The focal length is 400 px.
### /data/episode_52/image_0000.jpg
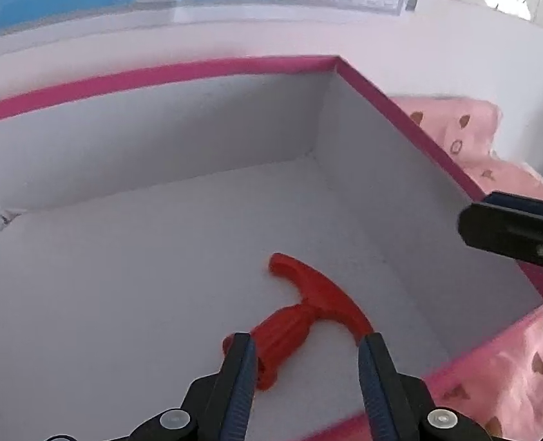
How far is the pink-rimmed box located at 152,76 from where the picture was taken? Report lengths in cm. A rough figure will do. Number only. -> 25
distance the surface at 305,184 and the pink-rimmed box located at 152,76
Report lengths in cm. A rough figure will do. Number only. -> 16
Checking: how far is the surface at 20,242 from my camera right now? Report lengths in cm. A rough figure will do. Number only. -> 26
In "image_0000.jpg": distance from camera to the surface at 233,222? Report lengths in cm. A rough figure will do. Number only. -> 30
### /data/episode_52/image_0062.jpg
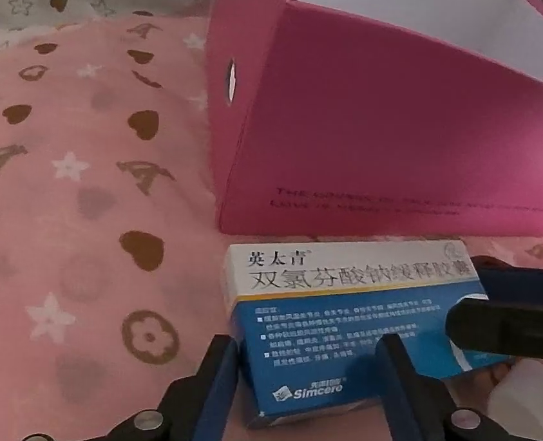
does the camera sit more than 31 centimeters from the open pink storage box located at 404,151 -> no
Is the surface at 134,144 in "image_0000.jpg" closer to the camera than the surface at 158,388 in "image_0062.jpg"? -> no
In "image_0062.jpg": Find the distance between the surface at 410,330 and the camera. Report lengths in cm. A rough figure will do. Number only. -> 13
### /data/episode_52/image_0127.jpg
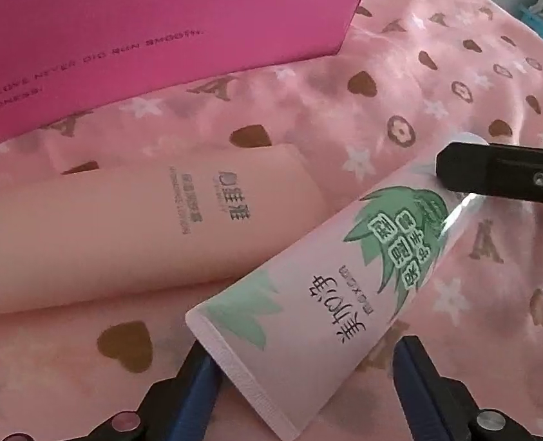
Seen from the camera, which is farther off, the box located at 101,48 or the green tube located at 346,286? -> box
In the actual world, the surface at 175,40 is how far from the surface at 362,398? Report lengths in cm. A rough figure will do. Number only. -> 17
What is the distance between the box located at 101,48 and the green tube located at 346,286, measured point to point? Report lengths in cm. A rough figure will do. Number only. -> 15
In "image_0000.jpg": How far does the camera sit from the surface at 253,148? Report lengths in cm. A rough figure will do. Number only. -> 33
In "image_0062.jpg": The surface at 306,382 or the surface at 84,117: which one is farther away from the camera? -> surface at 84,117
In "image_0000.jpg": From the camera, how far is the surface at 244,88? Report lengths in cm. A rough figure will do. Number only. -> 28
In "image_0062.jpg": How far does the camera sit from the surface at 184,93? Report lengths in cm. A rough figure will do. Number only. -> 22
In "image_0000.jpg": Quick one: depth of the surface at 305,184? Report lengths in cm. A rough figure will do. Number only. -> 34
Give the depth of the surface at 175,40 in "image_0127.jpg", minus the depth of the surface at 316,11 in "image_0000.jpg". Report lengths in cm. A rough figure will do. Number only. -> -13
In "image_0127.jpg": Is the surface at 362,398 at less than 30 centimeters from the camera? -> yes
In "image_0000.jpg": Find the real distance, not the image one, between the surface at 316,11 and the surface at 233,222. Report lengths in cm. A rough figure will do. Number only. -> 19
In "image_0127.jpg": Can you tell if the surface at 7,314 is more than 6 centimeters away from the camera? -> yes
